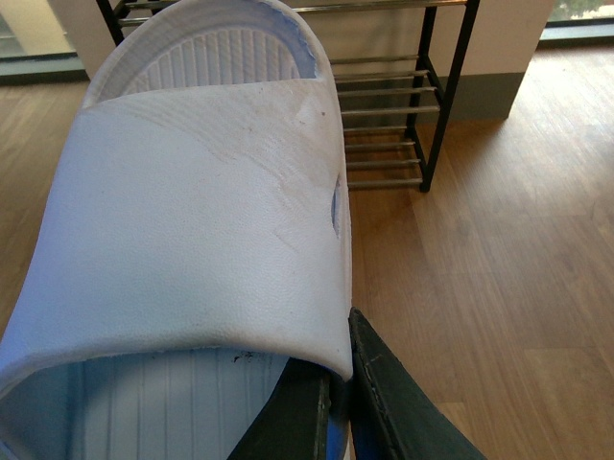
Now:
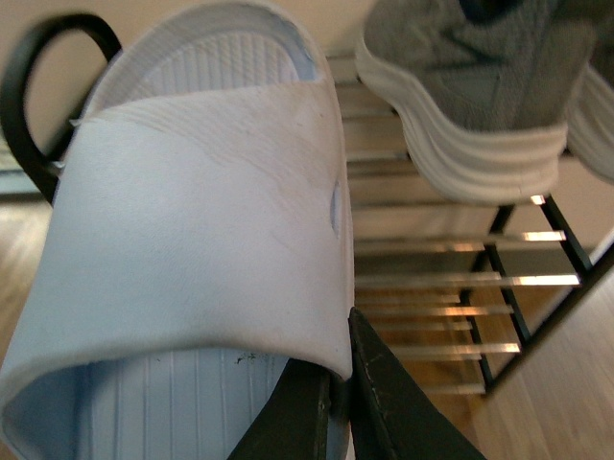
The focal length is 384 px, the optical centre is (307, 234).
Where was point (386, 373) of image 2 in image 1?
on the gripper
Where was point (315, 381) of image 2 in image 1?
on the gripper
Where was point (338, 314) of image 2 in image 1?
on the gripper
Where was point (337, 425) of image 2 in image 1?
on the gripper
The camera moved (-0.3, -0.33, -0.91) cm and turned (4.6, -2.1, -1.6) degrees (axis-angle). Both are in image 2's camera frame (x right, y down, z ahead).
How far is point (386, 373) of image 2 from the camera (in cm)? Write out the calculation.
Match in image 1: it moves with the camera, so can't triangulate
Depth by eye ≈ 7.2 cm
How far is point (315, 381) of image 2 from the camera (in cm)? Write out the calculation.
Match in image 1: it moves with the camera, so can't triangulate
Depth by eye ≈ 6.8 cm
